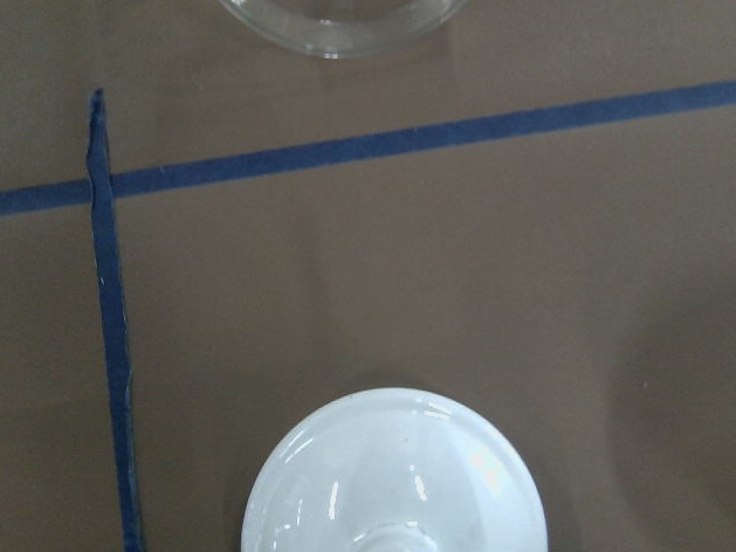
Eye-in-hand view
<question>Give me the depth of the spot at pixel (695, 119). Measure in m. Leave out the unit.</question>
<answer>0.215</answer>
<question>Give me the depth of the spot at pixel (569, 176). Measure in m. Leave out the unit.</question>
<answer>0.214</answer>
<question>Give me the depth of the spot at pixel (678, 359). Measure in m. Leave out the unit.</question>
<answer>0.206</answer>
